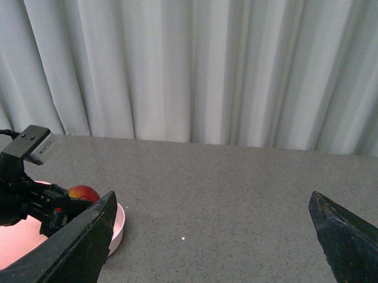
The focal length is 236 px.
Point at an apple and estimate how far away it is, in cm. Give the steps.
Pixel: (84, 192)
Endpoints: (69, 189), (99, 196)
Size in the image = √((99 - 69)² + (196 - 189)²) = 31 px
Actual size ≈ 5.0 cm
Distance = focal length · actual size / size in the image = 236 · 5.0 / 31 = 38.1 cm
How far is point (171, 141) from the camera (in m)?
0.735
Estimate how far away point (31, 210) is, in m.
0.293
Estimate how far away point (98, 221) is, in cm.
8.2
